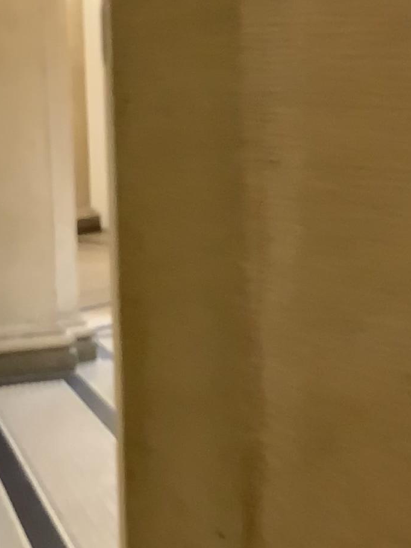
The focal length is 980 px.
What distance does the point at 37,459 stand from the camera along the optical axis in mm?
4140

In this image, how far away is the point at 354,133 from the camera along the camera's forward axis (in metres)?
0.93

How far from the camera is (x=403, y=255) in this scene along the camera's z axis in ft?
3.09

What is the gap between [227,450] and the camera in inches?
47.5

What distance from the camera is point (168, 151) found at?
3.82ft

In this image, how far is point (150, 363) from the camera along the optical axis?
47.9 inches

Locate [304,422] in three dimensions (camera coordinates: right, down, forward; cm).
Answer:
(10, 15, 98)

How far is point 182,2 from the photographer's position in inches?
44.2

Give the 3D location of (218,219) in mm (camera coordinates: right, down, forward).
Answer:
(15, -65, 1161)

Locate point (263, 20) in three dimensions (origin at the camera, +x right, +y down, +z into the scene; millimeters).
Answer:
(54, -239, 924)

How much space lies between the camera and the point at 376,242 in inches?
37.1

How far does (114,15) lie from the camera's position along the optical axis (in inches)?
47.8
